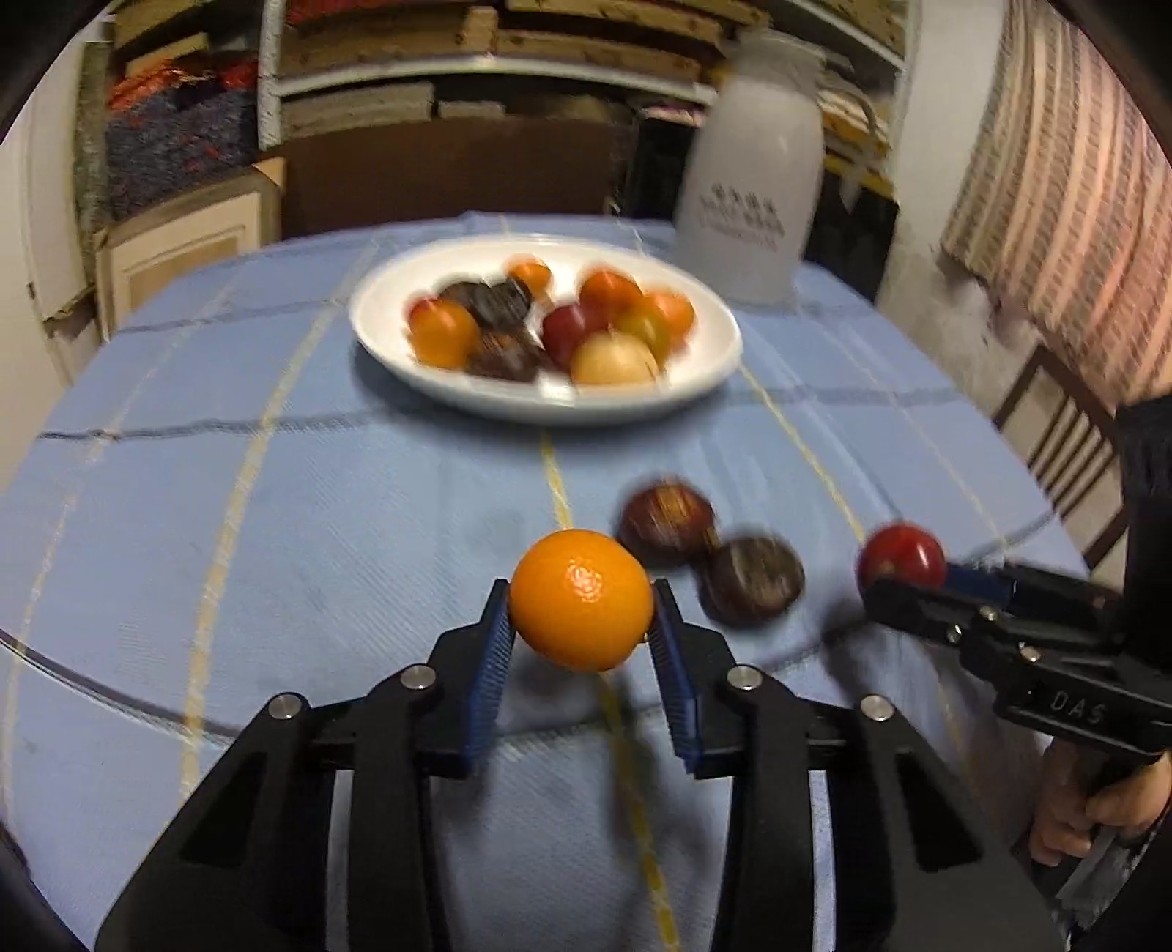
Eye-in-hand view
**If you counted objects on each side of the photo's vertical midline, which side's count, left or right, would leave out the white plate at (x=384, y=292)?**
right

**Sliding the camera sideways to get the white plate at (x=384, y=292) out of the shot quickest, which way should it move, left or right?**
right

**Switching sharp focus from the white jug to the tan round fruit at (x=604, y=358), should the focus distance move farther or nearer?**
nearer

